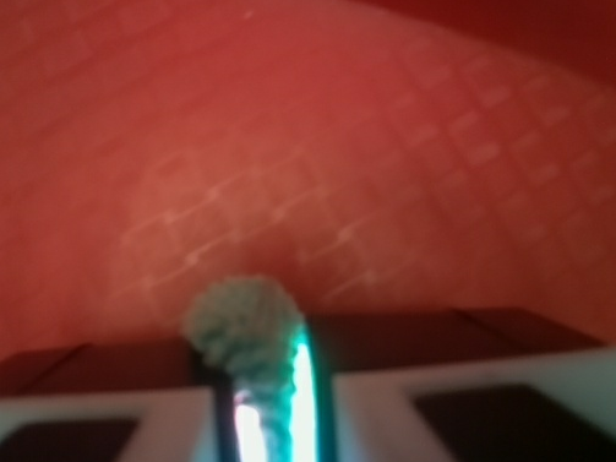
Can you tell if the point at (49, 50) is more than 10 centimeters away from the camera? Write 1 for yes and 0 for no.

0

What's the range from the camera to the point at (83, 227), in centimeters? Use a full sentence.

The point at (83, 227) sits 7.2 centimeters from the camera.

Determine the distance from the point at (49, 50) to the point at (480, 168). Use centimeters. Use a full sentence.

From the point at (49, 50) to the point at (480, 168) it is 8.8 centimeters.

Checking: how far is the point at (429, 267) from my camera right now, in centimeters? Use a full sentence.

The point at (429, 267) is at a depth of 7.8 centimeters.

